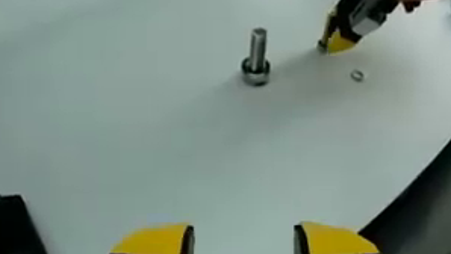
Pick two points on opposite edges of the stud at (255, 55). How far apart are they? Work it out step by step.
Physical size ≈ 7.0 cm
Endpoints: (255, 27), (255, 85)
Apparent size = 85 − 27 = 58 px
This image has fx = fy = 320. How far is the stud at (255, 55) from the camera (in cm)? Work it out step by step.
Depth = focal length × physical size / apparent size = 320 × 7.0 / 58 = 38.6 cm
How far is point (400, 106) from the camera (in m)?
0.37
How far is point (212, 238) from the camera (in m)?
0.25
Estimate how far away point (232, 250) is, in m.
0.25
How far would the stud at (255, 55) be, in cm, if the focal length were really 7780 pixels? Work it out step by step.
Depth = focal length × physical size / apparent size = 7780 × 7.0 / 58 = 939.0 cm
